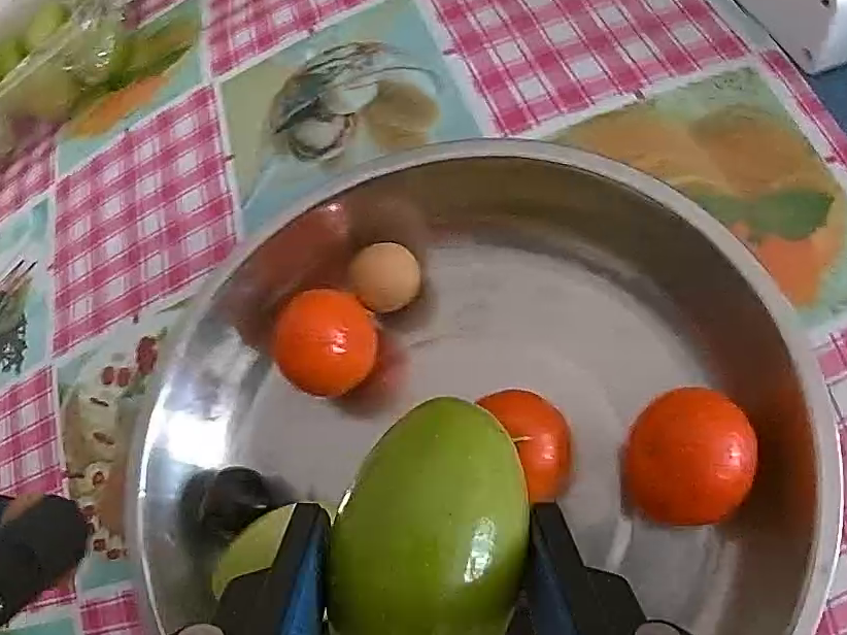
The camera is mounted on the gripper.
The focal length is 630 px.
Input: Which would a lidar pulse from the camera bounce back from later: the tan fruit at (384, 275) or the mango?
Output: The tan fruit
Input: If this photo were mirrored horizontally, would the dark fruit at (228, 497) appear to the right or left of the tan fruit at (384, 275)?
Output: Right
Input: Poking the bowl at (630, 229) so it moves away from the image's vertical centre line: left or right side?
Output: Left
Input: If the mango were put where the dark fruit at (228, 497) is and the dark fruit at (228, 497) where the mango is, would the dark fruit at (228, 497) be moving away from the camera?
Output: No
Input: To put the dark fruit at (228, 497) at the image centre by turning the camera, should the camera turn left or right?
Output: Left
